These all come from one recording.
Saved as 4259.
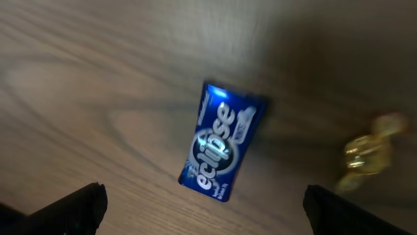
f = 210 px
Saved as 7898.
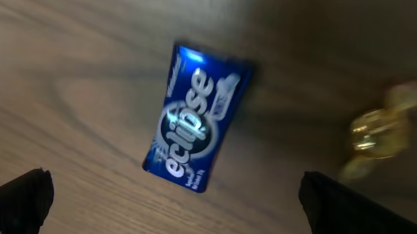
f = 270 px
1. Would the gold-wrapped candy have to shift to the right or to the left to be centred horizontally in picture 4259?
left
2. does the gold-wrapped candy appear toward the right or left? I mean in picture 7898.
right
